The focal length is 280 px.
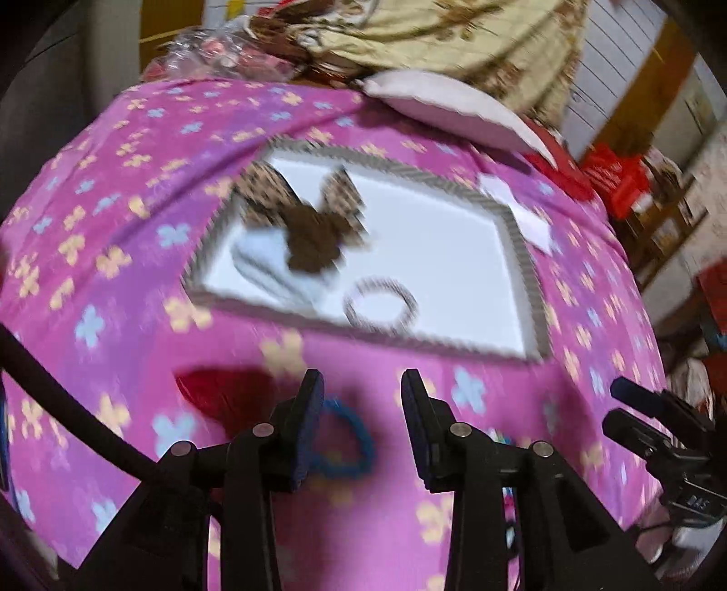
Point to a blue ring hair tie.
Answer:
(343, 443)

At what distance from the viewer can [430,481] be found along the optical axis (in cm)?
6.6

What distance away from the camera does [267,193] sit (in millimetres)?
208

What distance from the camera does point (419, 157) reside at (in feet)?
1.35

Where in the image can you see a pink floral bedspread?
(136, 150)

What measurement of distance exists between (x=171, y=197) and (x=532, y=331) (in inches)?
16.45

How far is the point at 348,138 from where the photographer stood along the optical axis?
0.39 metres

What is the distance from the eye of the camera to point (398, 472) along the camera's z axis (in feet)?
0.60

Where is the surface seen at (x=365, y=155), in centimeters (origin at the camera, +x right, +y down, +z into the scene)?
(0.1, -18.2, 30.7)

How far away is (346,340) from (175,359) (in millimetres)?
139

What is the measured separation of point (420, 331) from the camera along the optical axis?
0.24m

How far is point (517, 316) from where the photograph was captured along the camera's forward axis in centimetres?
28.6

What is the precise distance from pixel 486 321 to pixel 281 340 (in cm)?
20.1

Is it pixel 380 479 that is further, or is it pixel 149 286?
pixel 149 286

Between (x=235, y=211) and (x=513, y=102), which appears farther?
(x=513, y=102)

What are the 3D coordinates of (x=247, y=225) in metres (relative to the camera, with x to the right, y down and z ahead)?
(-0.094, -0.065, 0.206)

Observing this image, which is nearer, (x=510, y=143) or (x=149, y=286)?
(x=149, y=286)

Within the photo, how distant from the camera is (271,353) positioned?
20.2cm

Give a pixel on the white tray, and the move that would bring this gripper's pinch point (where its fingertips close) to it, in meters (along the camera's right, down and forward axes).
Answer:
(454, 254), offset (0.104, -0.093, 0.175)

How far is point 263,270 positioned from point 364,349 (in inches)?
4.01
